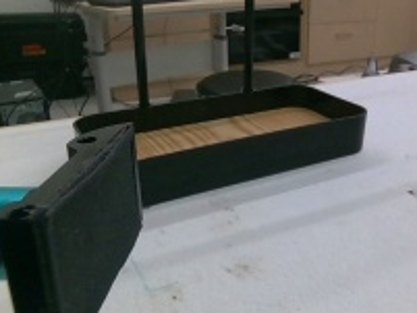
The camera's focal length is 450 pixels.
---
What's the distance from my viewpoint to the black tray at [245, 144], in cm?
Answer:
28
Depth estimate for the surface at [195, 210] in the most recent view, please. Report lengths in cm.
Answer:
27
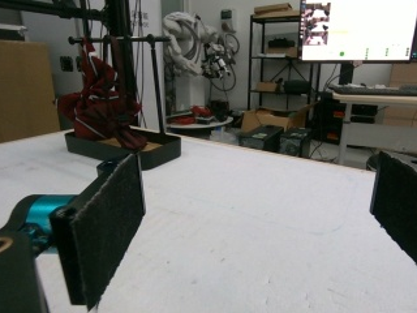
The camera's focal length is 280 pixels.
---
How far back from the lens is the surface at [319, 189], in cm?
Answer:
35
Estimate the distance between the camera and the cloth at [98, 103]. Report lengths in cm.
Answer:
53
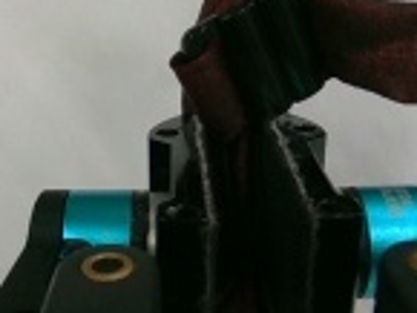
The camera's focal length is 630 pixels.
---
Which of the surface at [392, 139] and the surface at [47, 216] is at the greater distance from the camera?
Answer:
surface at [392, 139]
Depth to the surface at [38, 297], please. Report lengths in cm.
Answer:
7
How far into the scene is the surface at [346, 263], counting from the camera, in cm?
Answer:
8
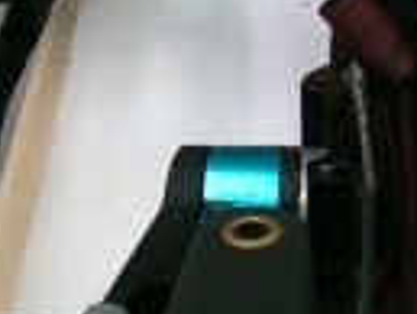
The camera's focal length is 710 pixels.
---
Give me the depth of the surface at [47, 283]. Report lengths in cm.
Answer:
26
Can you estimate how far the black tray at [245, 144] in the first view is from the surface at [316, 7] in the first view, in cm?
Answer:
286
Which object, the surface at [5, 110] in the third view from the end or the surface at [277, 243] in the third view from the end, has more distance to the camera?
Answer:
surface at [5, 110] in the third view from the end
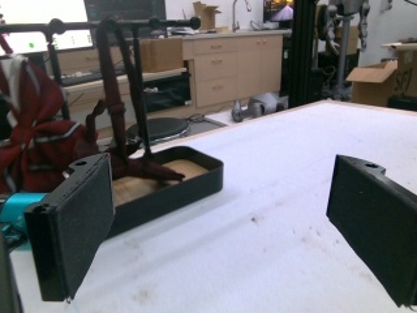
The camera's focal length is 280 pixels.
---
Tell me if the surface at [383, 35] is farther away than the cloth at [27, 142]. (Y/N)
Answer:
Y
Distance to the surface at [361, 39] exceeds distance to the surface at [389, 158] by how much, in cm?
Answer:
300
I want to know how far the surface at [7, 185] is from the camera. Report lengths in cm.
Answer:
23
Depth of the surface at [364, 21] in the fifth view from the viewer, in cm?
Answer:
327
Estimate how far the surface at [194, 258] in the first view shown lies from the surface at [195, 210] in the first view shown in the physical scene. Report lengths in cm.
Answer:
4
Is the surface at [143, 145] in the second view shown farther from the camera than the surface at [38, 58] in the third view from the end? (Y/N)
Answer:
Y
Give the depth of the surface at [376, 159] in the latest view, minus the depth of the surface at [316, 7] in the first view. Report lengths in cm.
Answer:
-248
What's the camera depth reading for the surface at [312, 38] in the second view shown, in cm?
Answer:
157
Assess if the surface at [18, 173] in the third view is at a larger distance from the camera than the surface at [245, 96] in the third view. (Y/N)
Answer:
Y
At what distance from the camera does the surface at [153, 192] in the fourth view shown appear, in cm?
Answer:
28
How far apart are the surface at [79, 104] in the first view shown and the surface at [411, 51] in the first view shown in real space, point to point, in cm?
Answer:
243
